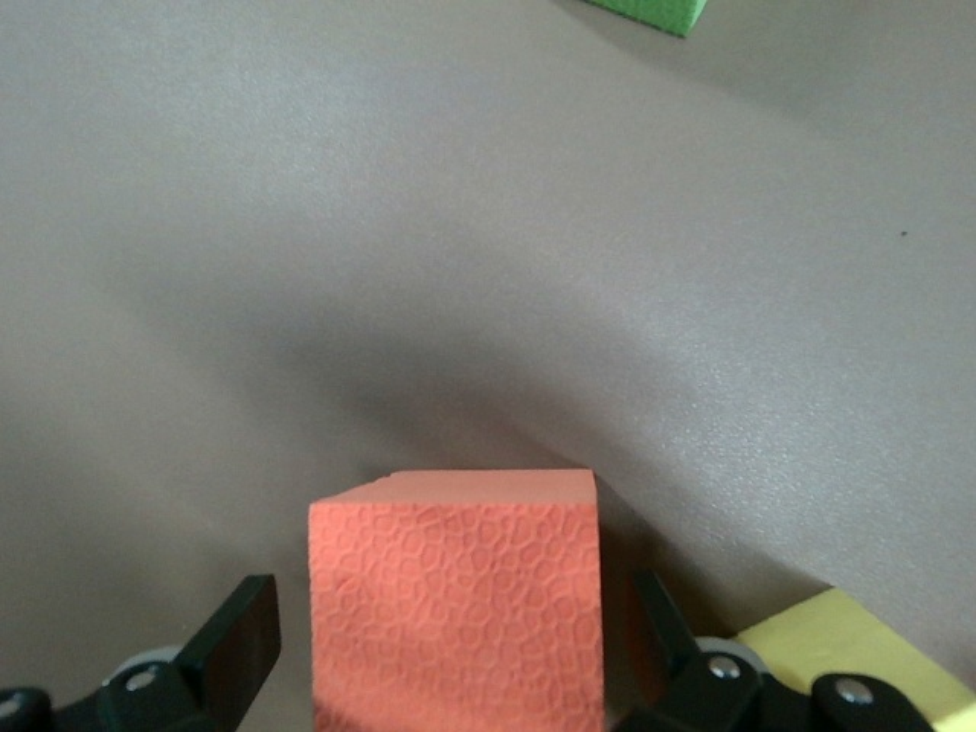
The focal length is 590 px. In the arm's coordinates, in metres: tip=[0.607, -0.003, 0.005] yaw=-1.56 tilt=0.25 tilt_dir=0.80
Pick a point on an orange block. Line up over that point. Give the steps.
Orange block: at (453, 604)
Where the gripper would land: (452, 583)
Error right in the image ≈ 0.012 m
Error up in the image ≈ 0.011 m (measured parallel to the ground, though from here the point appears below the landing spot)
Image right, in the arm's axes = (cos(yaw), sin(yaw)) = (cos(-1.56), sin(-1.56)) = (0.011, -1.000)
Image up, in the arm's axes = (-sin(yaw), cos(yaw)) = (1.000, 0.011)
Move = error right × image right + error up × image up = 0.012 × (0.011, -1.000) + 0.011 × (1.000, 0.011) = (0.011, -0.012) m
New position = tip + move = (0.607, -0.003) + (0.011, -0.012) = (0.618, -0.015) m
Distance to move = √(0.011² + (-0.012)²) = 0.016 m
Already lined up (within 0.02 m)? 0.016 < 0.02, so yes
